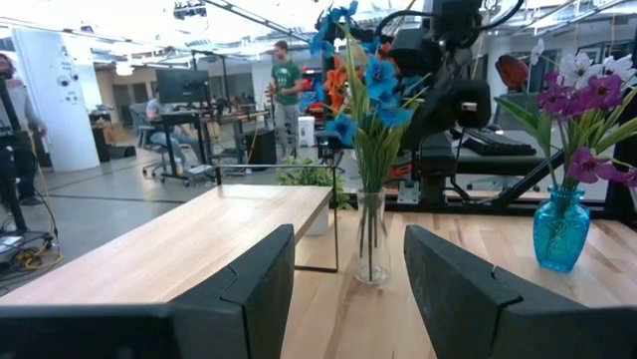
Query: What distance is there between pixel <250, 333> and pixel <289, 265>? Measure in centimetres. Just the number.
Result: 3.2
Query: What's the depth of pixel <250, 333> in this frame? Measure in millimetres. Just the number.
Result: 61
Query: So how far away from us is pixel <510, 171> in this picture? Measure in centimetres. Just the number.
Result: 112.3
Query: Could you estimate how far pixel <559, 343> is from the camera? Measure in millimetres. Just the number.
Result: 45
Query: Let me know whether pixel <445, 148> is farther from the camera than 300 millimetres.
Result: Yes.
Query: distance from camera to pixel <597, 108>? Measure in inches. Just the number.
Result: 16.0
